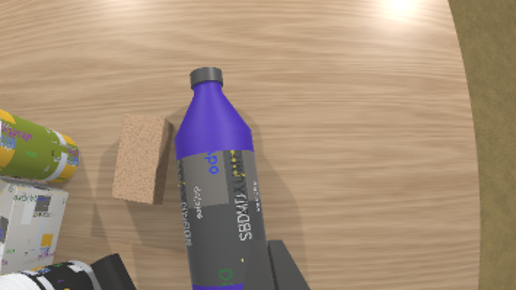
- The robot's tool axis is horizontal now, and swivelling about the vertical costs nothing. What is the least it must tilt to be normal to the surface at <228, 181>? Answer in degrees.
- 70 deg
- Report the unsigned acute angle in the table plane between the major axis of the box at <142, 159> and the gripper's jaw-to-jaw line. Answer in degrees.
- 83 deg
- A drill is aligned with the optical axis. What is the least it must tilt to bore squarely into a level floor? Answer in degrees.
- 11 deg
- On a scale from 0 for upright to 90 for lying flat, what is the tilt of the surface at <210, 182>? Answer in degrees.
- 87 deg
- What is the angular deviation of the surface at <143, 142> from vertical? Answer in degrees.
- 90 deg
